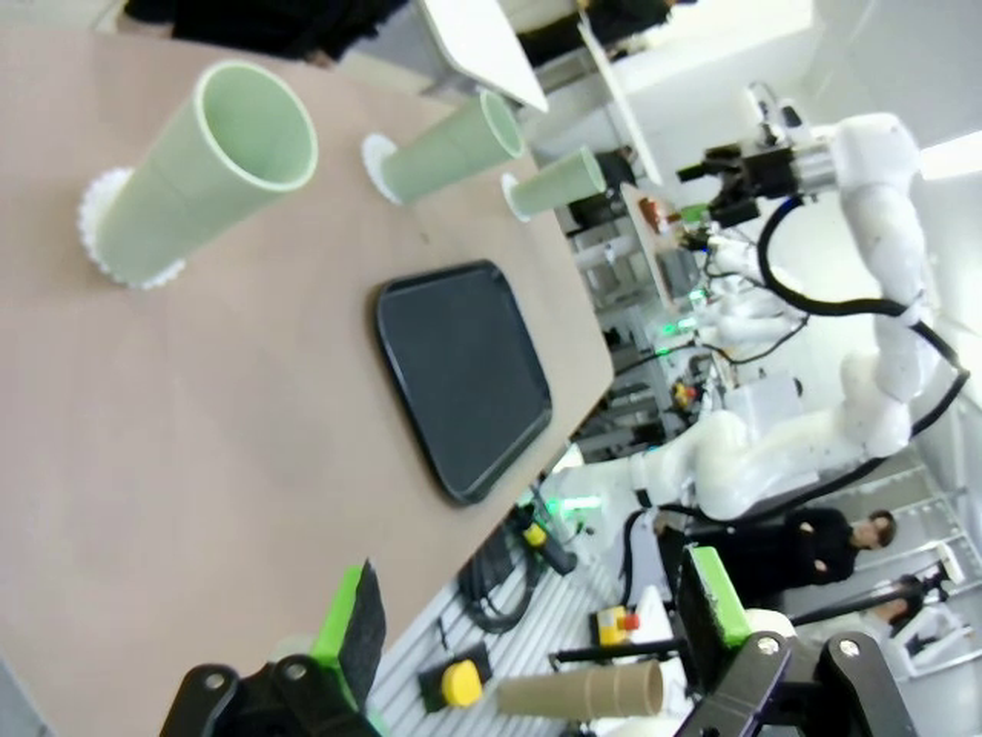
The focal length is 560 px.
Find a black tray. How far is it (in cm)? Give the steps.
Pixel: (454, 341)
Opposite edges: (429, 274), (505, 469)
Span in the image = √((505 − 429)² + (469 − 274)²) = 209 px
Real span ≈ 26.0 cm
Depth = focal length × real span ÷ span in the image = 560 × 26.0 ÷ 209 = 69.7 cm
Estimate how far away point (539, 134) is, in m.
3.713
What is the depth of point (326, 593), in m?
0.415
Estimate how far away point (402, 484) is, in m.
0.533
